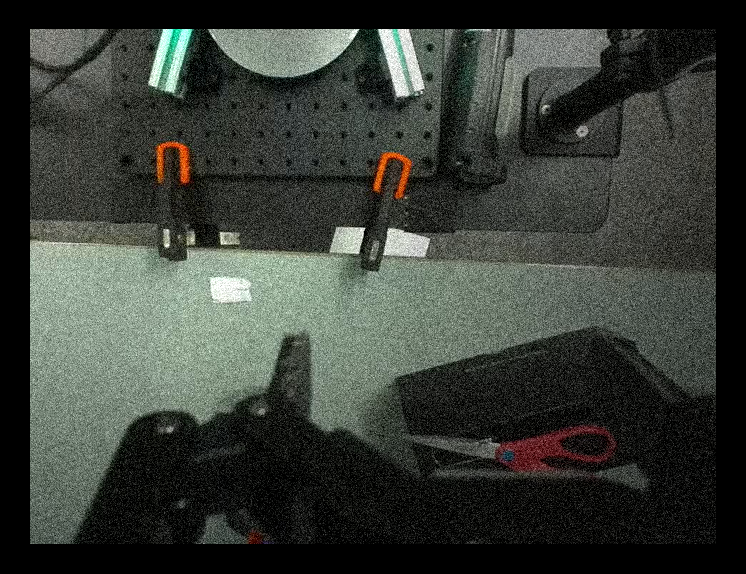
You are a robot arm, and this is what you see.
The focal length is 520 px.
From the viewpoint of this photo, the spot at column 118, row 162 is 496 millimeters away.
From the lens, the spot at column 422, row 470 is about 449 millimeters away.
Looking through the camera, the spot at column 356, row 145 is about 493 millimeters away.
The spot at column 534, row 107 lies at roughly 498 millimeters from the camera.
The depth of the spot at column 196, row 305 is 522 millimeters.
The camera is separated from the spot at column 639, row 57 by 383 millimeters.
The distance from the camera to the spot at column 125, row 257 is 518 millimeters.
